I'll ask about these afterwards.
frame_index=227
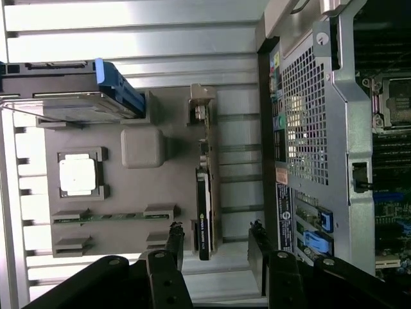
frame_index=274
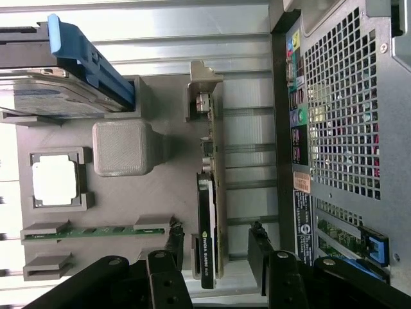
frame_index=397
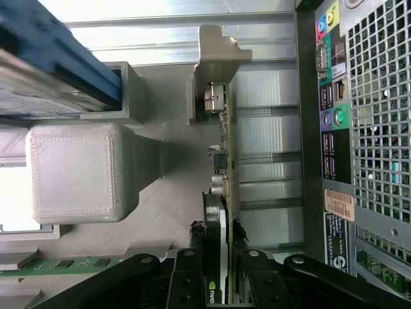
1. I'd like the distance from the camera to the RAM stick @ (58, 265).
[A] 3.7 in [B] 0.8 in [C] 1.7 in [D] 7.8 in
D
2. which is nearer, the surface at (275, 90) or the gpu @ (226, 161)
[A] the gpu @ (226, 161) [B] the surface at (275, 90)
A
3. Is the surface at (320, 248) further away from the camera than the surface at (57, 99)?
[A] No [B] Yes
B
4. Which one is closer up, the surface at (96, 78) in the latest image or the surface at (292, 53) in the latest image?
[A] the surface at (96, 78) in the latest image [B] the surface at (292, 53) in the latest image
A
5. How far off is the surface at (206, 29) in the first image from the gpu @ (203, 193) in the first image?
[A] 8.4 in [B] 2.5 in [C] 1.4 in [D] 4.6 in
A
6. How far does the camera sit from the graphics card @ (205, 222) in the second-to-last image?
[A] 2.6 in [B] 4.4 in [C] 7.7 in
C
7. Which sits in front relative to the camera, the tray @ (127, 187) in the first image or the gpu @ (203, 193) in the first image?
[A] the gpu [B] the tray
A
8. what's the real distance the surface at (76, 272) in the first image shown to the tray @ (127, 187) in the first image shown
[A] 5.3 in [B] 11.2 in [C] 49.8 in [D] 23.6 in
A
